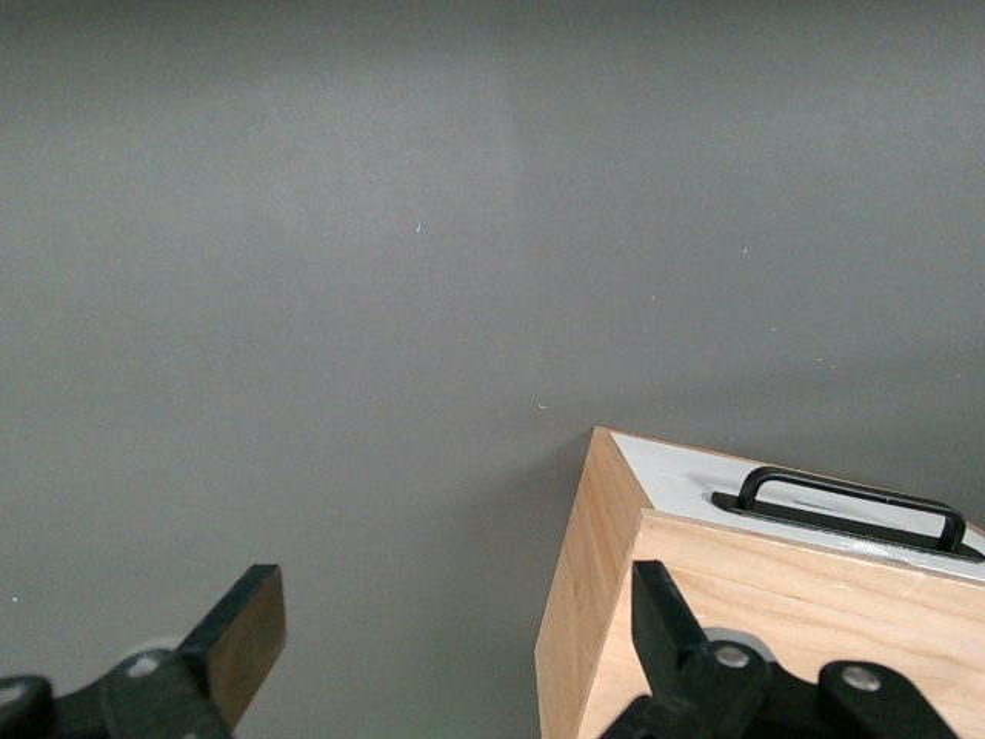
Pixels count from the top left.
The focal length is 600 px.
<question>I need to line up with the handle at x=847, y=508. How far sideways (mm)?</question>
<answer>right 299 mm</answer>
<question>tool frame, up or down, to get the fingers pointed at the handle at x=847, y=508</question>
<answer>down</answer>
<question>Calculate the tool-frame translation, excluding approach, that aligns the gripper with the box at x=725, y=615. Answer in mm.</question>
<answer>right 161 mm / down 115 mm</answer>
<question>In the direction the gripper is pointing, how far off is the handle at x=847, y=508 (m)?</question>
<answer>about 0.320 m</answer>
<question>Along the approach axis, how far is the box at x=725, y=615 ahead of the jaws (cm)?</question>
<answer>about 21.8 cm</answer>
